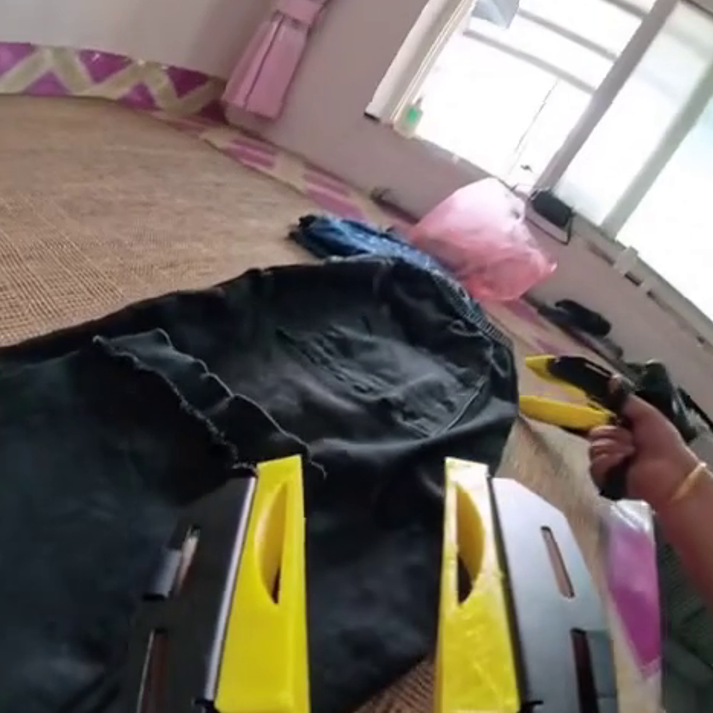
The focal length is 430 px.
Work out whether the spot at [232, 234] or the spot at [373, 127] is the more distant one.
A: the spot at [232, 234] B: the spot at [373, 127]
B

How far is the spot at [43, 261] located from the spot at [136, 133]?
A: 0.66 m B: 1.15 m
B

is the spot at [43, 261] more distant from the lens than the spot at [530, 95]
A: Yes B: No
B

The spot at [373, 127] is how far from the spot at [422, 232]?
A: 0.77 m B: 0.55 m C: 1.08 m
C

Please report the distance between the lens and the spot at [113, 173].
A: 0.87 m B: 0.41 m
A

